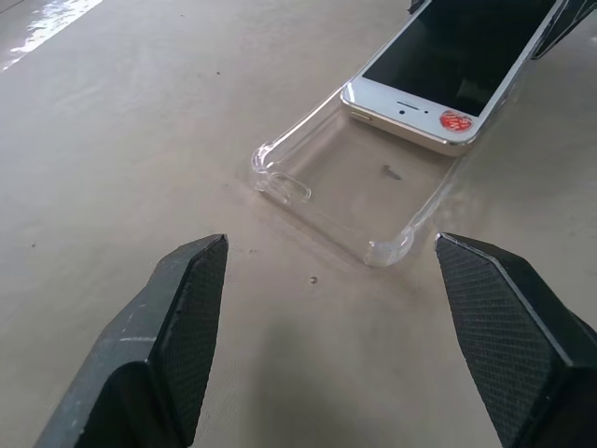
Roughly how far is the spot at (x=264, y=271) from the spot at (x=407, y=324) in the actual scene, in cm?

It comes to 4.5 centimeters.

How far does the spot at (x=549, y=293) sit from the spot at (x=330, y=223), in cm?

About 7.0 centimeters apart.

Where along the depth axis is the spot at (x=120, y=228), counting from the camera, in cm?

Around 12.1 centimeters.

